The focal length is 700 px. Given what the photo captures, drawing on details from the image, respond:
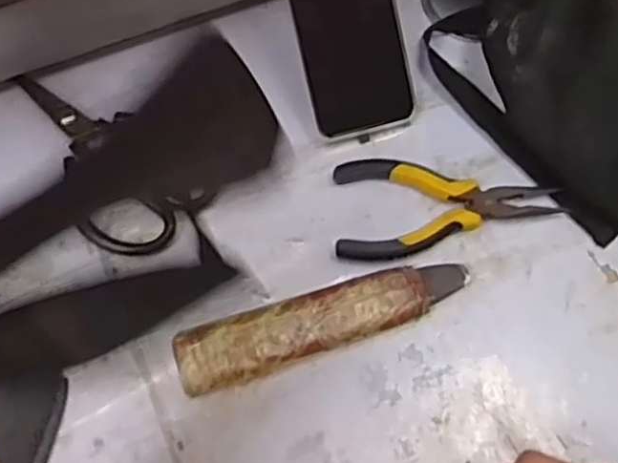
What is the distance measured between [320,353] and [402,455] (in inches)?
3.06

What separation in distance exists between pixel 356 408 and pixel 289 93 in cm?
22.6

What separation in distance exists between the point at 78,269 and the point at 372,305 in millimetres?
193

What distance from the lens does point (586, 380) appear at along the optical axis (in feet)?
1.48

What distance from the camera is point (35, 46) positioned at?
47.5cm

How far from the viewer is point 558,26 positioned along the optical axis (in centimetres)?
44.6

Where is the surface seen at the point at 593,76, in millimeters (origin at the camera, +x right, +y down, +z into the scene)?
(190, -103, 455)

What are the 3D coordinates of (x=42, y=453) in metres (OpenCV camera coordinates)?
(-0.155, 0.129, 0.430)

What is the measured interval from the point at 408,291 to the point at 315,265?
0.06 meters

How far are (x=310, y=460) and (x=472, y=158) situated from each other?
0.23 m

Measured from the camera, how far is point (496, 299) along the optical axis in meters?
0.47

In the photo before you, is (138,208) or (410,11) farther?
(410,11)

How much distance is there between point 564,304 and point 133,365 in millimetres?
281

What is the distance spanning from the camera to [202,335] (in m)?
0.44

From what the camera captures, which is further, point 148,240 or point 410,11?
point 410,11

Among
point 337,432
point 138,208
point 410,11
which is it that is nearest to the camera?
point 337,432

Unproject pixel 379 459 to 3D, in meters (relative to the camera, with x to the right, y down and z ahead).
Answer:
(0.043, 0.135, 0.433)

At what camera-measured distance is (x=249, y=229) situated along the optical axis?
0.48 metres

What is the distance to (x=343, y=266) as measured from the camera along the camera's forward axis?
46.7cm

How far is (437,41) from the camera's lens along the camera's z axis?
537mm

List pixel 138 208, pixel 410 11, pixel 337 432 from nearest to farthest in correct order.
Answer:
pixel 337 432 → pixel 138 208 → pixel 410 11

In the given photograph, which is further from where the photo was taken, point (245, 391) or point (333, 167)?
point (333, 167)

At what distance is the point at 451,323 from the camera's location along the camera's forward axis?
0.46 meters
